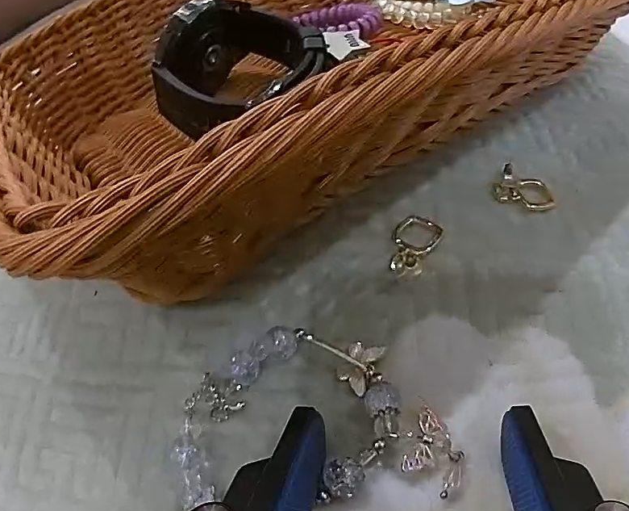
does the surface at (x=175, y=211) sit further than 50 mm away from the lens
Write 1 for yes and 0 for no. 1
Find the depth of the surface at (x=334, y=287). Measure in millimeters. In this image, the depth of the surface at (x=334, y=287) is roughly 151 mm.
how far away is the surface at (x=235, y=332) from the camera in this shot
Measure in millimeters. In this image, the depth of the surface at (x=235, y=332) is roughly 147 mm.
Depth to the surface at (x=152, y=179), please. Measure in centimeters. The distance from the camera to the surface at (x=152, y=179) is 9.5 cm.
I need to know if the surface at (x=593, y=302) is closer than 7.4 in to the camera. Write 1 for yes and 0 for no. 1
